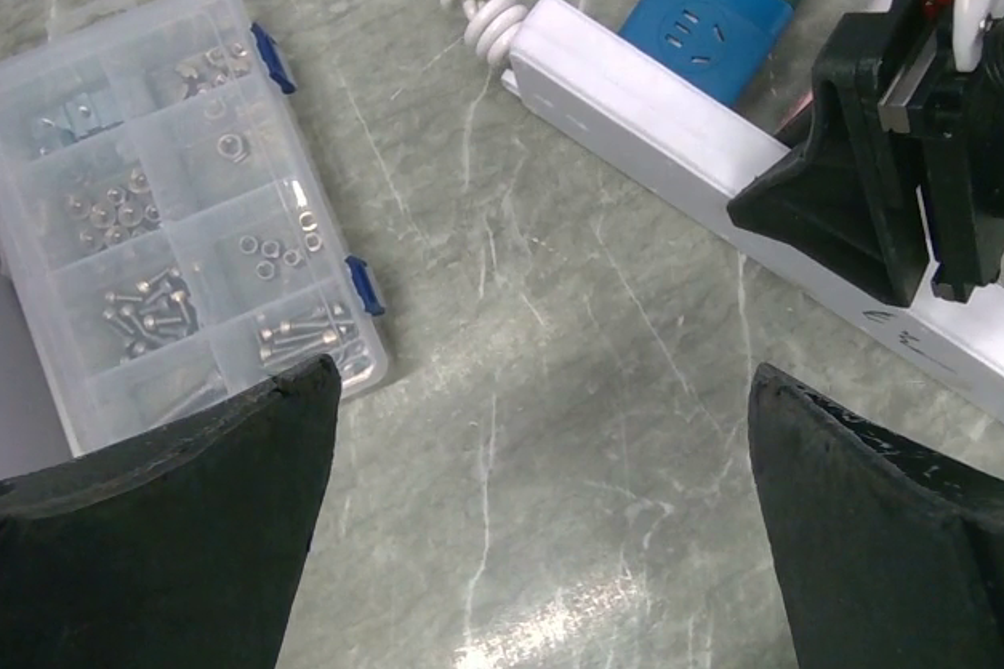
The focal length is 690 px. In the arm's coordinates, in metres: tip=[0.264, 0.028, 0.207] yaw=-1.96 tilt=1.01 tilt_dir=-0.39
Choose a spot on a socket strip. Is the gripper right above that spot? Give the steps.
Socket strip: at (990, 346)
Where the gripper would land: (561, 378)
Offset right in the picture ~ 0.170 m
Offset up in the picture ~ 0.012 m
Picture right, in the arm's axes = (cos(yaw), sin(yaw)) = (cos(-1.96), sin(-1.96)) = (-0.379, -0.925)
Picture up, in the arm's axes = (-sin(yaw), cos(yaw)) = (0.925, -0.379)
Move = offset right * picture right + offset up * picture up = 0.170 * (-0.379, -0.925) + 0.012 * (0.925, -0.379) = (-0.053, -0.162) m
Target = tip + move = (0.264, 0.028) + (-0.053, -0.162) = (0.211, -0.134) m
Length of the move = sqrt((-0.053)**2 + (-0.162)**2) = 0.170 m
Lined up (within 0.02 m)? 0.170 >= 0.02, so no
